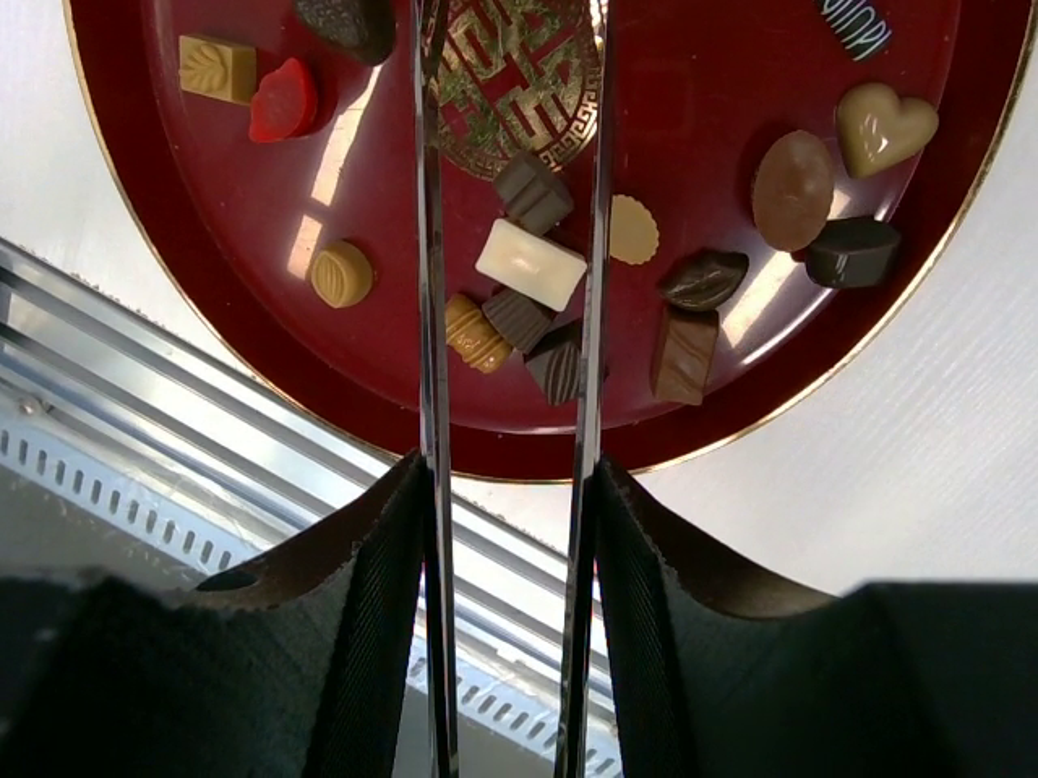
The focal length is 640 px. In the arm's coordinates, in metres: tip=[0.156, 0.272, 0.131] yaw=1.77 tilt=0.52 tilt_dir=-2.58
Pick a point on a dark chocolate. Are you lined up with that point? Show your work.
Dark chocolate: pixel (516, 316)
Where the gripper would land: (567, 337)
Offset right in the image ≈ -0.019 m
Offset up in the image ≈ 0.008 m
Image right, in the arm's axes = (cos(yaw), sin(yaw)) = (cos(1.77), sin(1.77)) = (-0.198, 0.980)
Image up, in the arm's axes = (-sin(yaw), cos(yaw)) = (-0.980, -0.198)
Move = offset right × image right + offset up × image up = -0.019 × (-0.198, 0.980) + 0.008 × (-0.980, -0.198) = (-0.004, -0.020) m
New position = tip + move = (0.156, 0.272) + (-0.004, -0.020) = (0.152, 0.252) m
Length of the move = √((-0.004)² + (-0.020)²) = 0.02040 m
Lined up (within 0.02 m)? 0.02040 ≥ 0.02, so no
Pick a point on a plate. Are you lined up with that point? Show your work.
Plate: pixel (719, 80)
Where the gripper would land: (567, 337)
Offset right in the image ≈ 0.046 m
Offset up in the image ≈ 0.090 m
Image right, in the arm's axes = (cos(yaw), sin(yaw)) = (cos(1.77), sin(1.77)) = (-0.198, 0.980)
Image up, in the arm's axes = (-sin(yaw), cos(yaw)) = (-0.980, -0.198)
Move = offset right × image right + offset up × image up = 0.046 × (-0.198, 0.980) + 0.090 × (-0.980, -0.198) = (-0.097, 0.027) m
New position = tip + move = (0.156, 0.272) + (-0.097, 0.027) = (0.059, 0.299) m
Length of the move = √((-0.097)² + 0.027²) = 0.101 m
Lined up (within 0.02 m)? 0.101 ≥ 0.02, so no
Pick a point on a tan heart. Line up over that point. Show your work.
Tan heart: pixel (884, 128)
Where the gripper would land: (567, 337)
Offset right in the image ≈ 0.097 m
Offset up in the image ≈ 0.075 m
Image right, in the arm's axes = (cos(yaw), sin(yaw)) = (cos(1.77), sin(1.77)) = (-0.198, 0.980)
Image up, in the arm's axes = (-sin(yaw), cos(yaw)) = (-0.980, -0.198)
Move = offset right × image right + offset up × image up = 0.097 × (-0.198, 0.980) + 0.075 × (-0.980, -0.198) = (-0.093, 0.080) m
New position = tip + move = (0.156, 0.272) + (-0.093, 0.080) = (0.063, 0.352) m
Length of the move = √((-0.093)² + 0.080²) = 0.123 m
Already lined up (within 0.02 m)? 0.123 ≥ 0.02, so no
